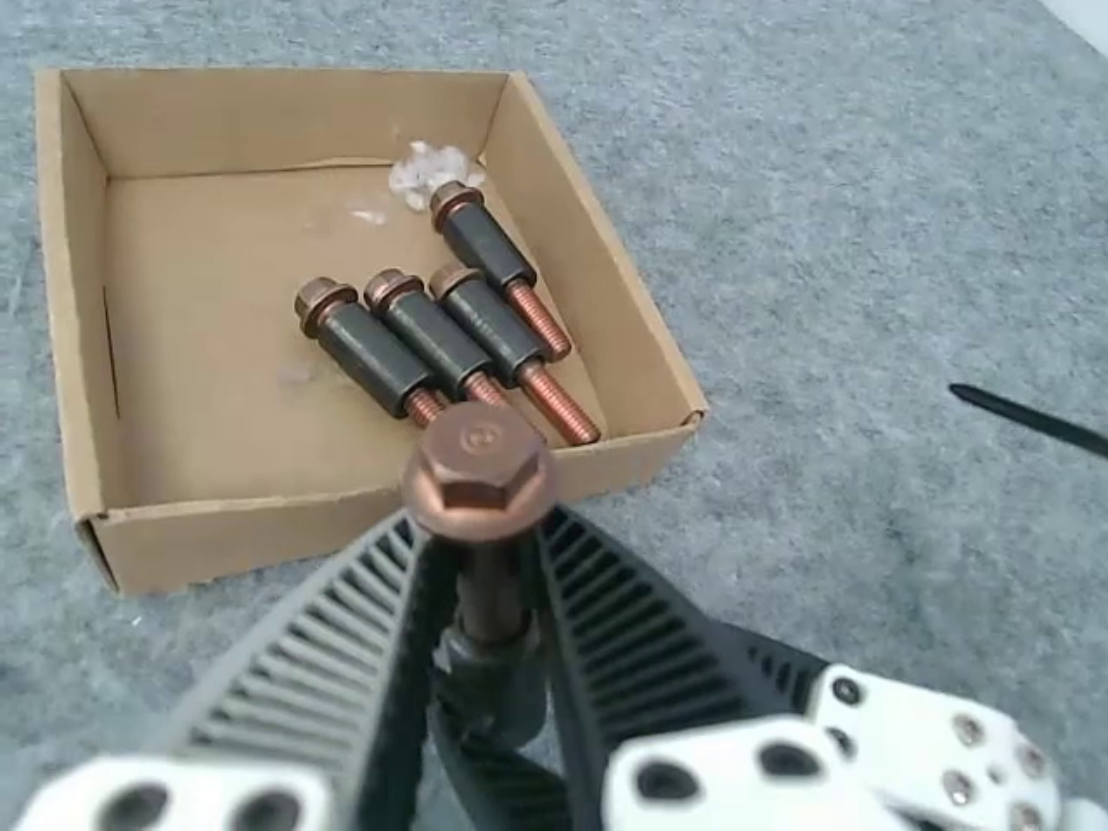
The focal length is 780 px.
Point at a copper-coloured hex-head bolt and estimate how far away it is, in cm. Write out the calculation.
Pixel: (478, 476)
Endpoints: (405, 473), (553, 473)
Apparent size = 553 − 405 = 148 px
Actual size ≈ 2.2 cm
Depth = focal length × actual size / apparent size = 780 × 2.2 / 148 = 11.6 cm
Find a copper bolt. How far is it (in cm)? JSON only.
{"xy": [541, 385], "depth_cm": 27.0}
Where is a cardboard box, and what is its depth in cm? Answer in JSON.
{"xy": [201, 191], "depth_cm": 30.0}
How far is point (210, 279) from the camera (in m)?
0.280
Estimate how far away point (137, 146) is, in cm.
28.6
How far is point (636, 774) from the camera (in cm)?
7.2
